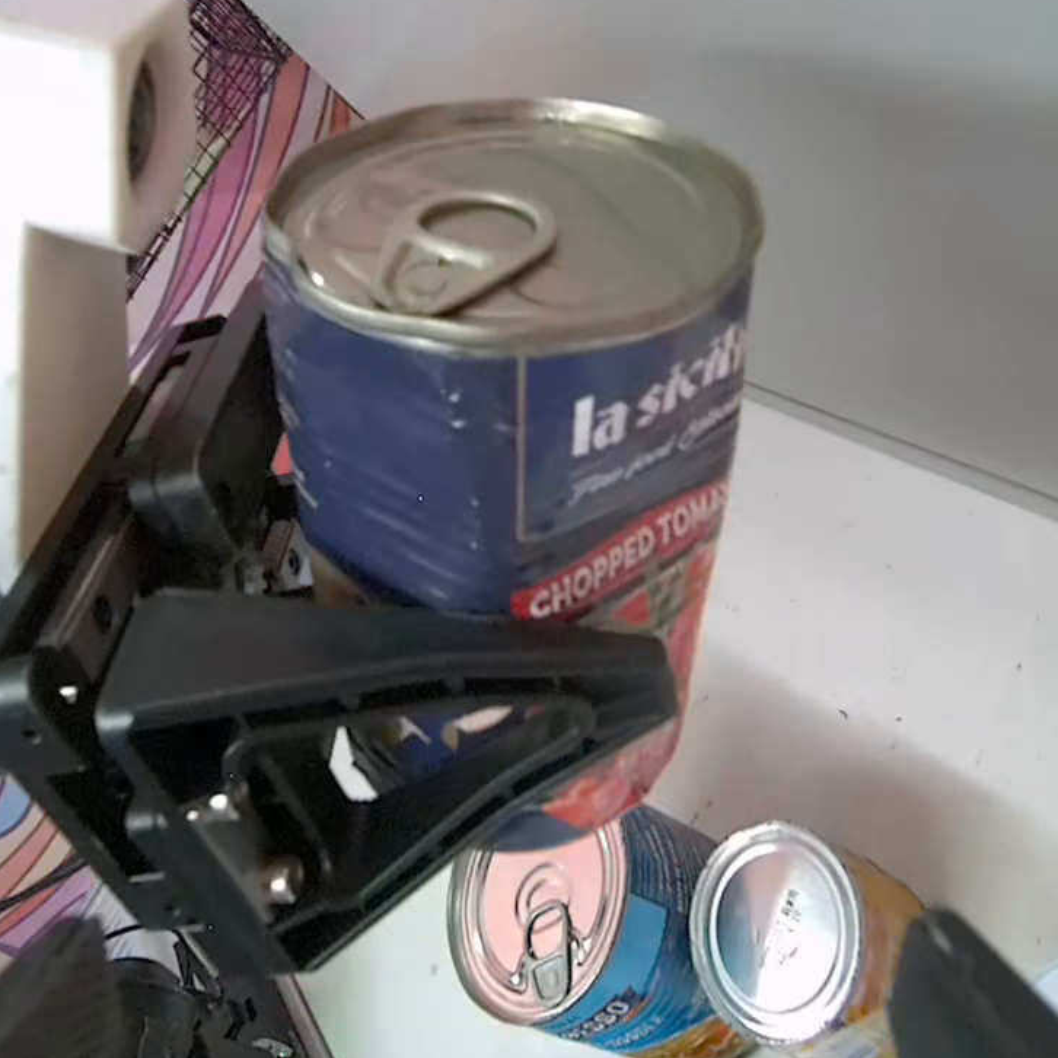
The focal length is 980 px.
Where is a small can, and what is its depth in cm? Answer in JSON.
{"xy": [571, 942], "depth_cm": 34.0}
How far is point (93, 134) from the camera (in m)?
0.128
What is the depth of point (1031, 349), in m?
0.293
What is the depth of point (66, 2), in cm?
13.0
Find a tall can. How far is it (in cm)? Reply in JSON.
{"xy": [503, 249], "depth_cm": 13.3}
